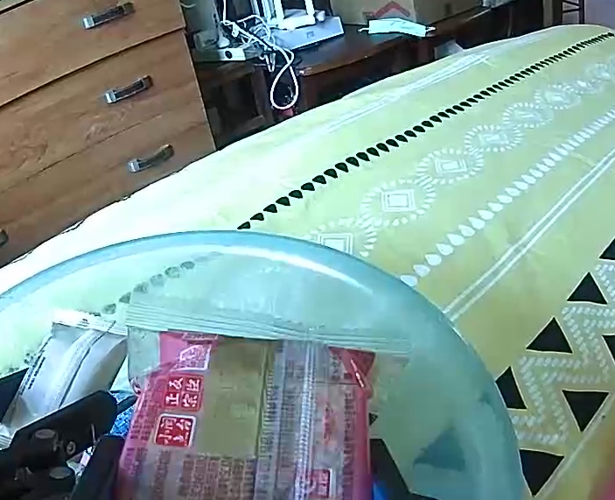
what is distance of the surface at x=357, y=185 to the camera
In centimetres, please. -> 61.2 centimetres
Say the depth of the surface at x=390, y=104. In centimetres, please. -> 76.1 centimetres
Could you estimate how far the surface at x=111, y=166 is from the camera in centimetres? -> 116.2 centimetres
What's the distance from my viewpoint to the surface at x=206, y=220 in centimetres? -> 58.4 centimetres
Say which is more distant from the camera: the surface at x=426, y=137 or the surface at x=378, y=3. -> the surface at x=378, y=3
What distance separates the surface at x=284, y=116 from the camera in centimetres? -> 138.2 centimetres
Calculate the distance from the surface at x=390, y=104 to the surface at x=426, y=137. In centimetres, please. -> 10.7 centimetres
